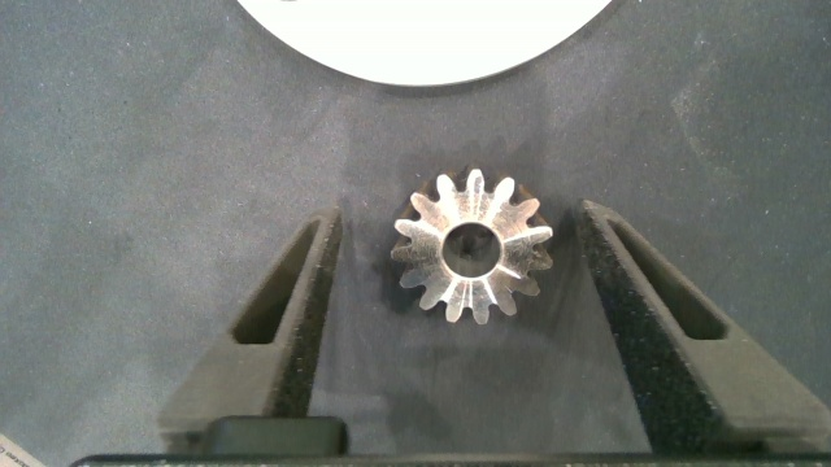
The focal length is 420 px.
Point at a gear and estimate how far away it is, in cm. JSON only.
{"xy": [471, 253], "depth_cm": 12.2}
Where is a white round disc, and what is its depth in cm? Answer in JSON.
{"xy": [408, 43], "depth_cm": 11.6}
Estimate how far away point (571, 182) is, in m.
0.127
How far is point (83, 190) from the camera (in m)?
0.143
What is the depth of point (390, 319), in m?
0.144
